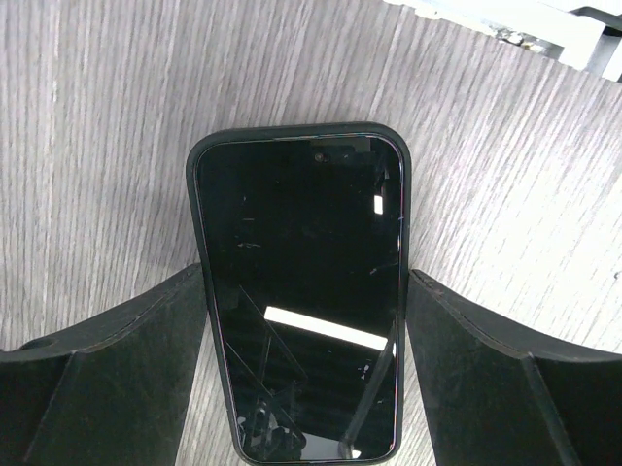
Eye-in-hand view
How far away from the viewer does point column 577, row 268 sit (mm)? 151
Which is closer to the camera if you compare point column 328, row 64 and point column 38, row 294? point column 328, row 64
What's the range from the camera to point column 37, row 93 (mm)? 130
